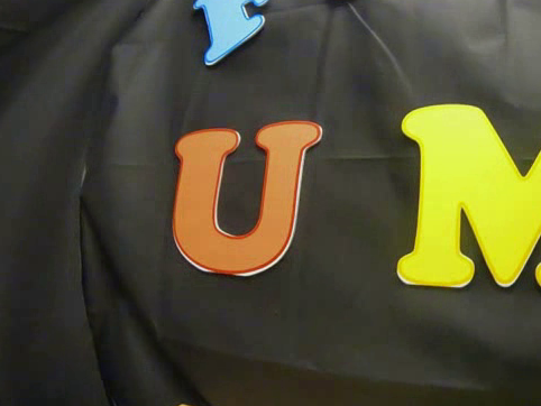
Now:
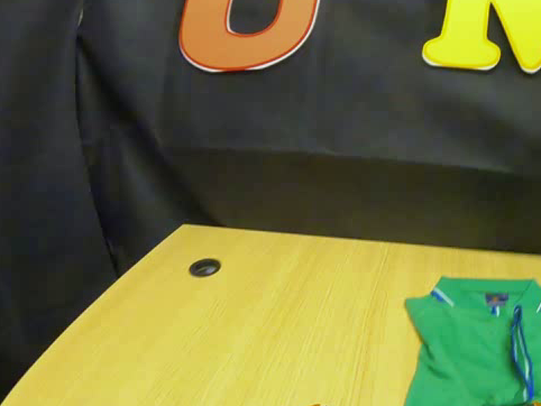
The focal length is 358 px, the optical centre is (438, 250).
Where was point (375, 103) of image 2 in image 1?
[354, 322]
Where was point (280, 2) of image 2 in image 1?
[261, 202]
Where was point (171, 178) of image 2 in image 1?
[169, 365]
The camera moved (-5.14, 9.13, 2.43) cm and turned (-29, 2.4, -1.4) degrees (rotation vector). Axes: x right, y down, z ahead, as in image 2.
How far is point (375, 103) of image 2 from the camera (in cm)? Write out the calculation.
Match in image 1: (354, 322)
Lens distortion: too large to triangulate
Depth by eye ≈ 44.7 cm
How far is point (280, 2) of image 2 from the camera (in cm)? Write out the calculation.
Match in image 1: (261, 202)
Lens distortion: too large to triangulate
Depth by eye ≈ 35.7 cm
